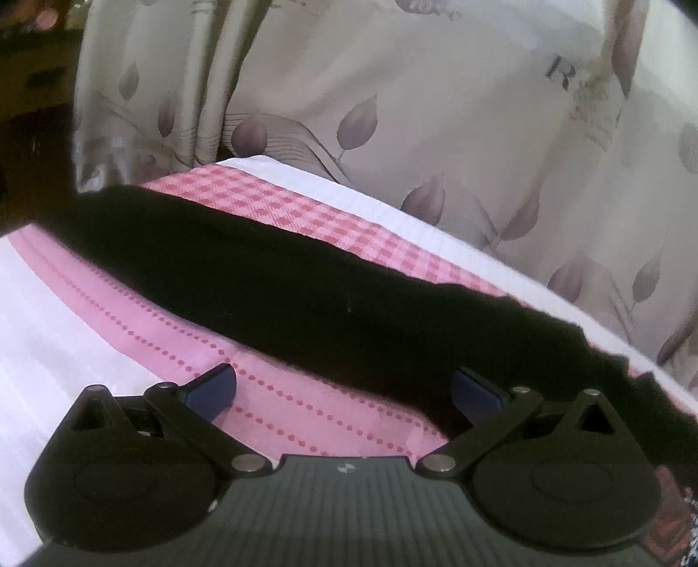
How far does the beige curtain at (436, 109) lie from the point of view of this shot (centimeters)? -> Looks like 37.9 centimeters.
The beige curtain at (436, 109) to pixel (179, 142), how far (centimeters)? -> Just about 39.8 centimeters.
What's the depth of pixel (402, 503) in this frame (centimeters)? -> Around 4.9 centimeters.
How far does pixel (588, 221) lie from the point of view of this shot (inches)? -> About 14.1 inches.
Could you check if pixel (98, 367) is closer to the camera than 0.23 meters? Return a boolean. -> True
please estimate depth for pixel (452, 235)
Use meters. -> About 0.451 meters.
